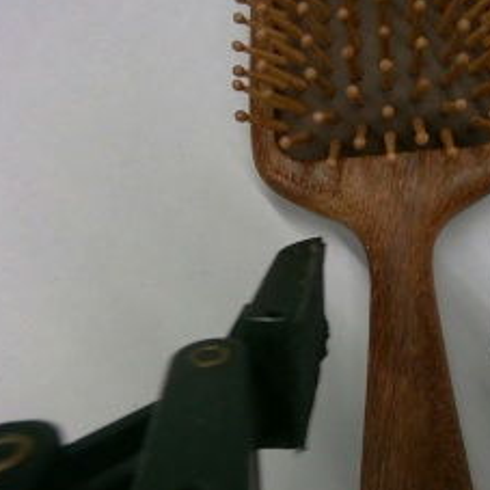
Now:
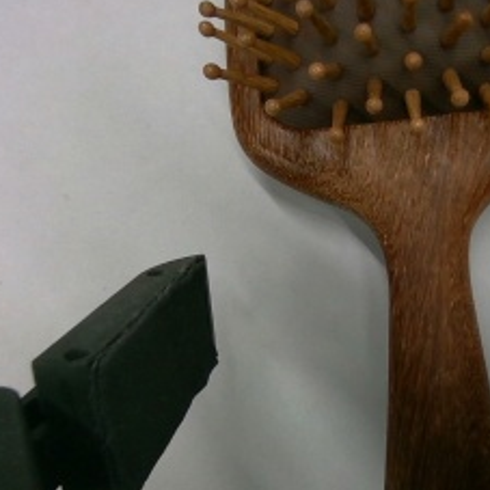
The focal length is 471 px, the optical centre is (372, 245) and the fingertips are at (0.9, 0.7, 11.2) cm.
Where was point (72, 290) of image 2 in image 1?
[115, 286]
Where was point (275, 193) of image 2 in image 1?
[282, 211]
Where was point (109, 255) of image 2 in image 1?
[147, 258]
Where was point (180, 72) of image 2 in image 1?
[211, 116]
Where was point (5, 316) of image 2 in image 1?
[58, 307]
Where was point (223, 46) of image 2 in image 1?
[247, 97]
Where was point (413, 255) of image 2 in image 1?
[388, 256]
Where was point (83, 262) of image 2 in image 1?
[125, 263]
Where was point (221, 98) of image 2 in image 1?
[243, 136]
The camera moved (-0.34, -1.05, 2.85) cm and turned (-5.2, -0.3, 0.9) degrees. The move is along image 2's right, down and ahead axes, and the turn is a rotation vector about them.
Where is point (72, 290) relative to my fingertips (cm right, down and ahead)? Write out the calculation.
Match in image 1: (115, 286)
Lens distortion: small
Without the rotation = (115, 286) rotated by (5.2, 0.3, -0.9) degrees = (120, 247)
Disparity in x = 120 - 72 = 48 px
Pixels from centre = 120 - 372 = -252 px
Depth = (focal length * move right - pixels from centre * move ahead) / disparity = (471 * (-0.34) - (-252) * 2.85) / 48 = (-160.14 - (-718.2)) / 48 = 558.06 / 48 = 11.6 cm
Right of the camera = (x - centre x) * depth / focal length = (72 - 372) * 11.6 / 471 = -7.4 cm
Down from the camera = (y - centre y) * depth / focal length = (290 - 245) * 11.6 / 471 = 1.1 cm
Offset = (right, down, depth) - fingertips = (-7.4, 1.1, 11.6) - (0.9, 0.7, 11.2) = (-8.3, 0.4, 0.4) cm
Between the fingers? no
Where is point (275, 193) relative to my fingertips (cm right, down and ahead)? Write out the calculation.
Match in image 1: (282, 211)
Lens distortion: small
Without the rotation = (282, 211) rotated by (5.2, 0.3, -0.9) degrees = (283, 169)
Disparity in y = 169 - 193 = -24 px
Pixels from centre = 169 - 245 = -76 px
Depth = (focal length * move down - pixels from centre * move ahead) / disparity = (471 * (-1.05) - (-76) * 2.85) / (-24) = (-494.55 - (-216.6)) / (-24) = -277.95 / (-24) = 11.6 cm
Right of the camera = (x - centre x) * depth / focal length = (275 - 372) * 11.6 / 471 = -2.4 cm
Down from the camera = (y - centre y) * depth / focal length = (193 - 245) * 11.6 / 471 = -1.3 cm
Offset = (right, down, depth) - fingertips = (-2.4, -1.3, 11.6) - (0.9, 0.7, 11.2) = (-3.3, -2.0, 0.4) cm
Between the fingers? maybe
